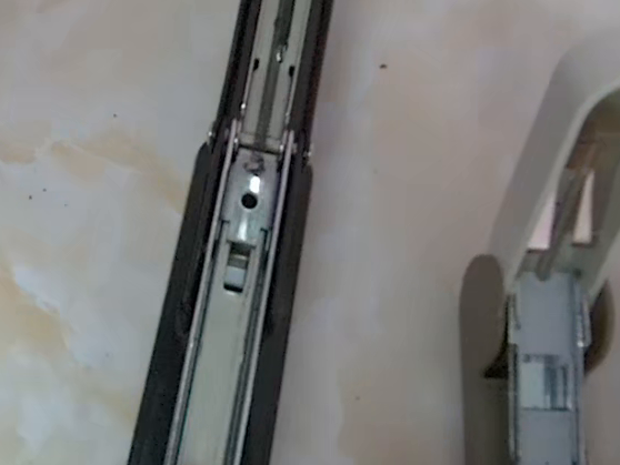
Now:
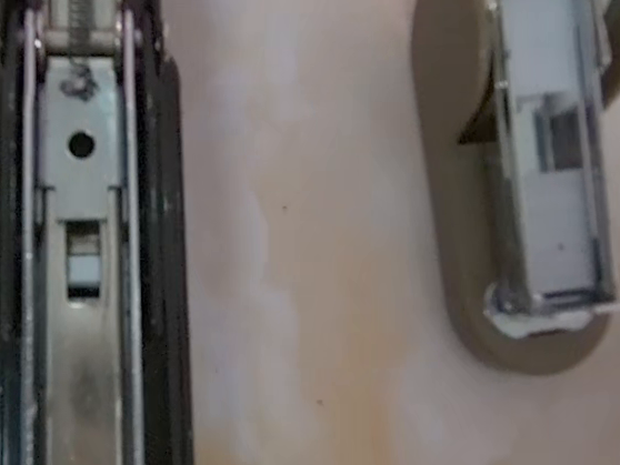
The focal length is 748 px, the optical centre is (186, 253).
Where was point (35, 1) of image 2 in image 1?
[209, 239]
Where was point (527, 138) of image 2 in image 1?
[532, 382]
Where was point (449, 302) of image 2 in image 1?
out of view
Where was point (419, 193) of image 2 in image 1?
[455, 405]
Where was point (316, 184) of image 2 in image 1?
[381, 386]
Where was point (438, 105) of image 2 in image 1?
[472, 349]
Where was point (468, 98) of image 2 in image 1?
[491, 347]
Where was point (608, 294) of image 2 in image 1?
out of view
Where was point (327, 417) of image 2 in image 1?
out of view
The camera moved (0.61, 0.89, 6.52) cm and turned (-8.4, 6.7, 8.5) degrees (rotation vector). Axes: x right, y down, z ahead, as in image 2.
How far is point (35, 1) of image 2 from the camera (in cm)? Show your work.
Same point in image 1: (209, 239)
Lens distortion: small, but non-square pixels can throw off triangulation
Estimated depth ≈ 12.5 cm
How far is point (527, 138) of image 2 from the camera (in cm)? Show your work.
Same point in image 1: (532, 382)
Lens distortion: small, but non-square pixels can throw off triangulation
Estimated depth ≈ 12.0 cm
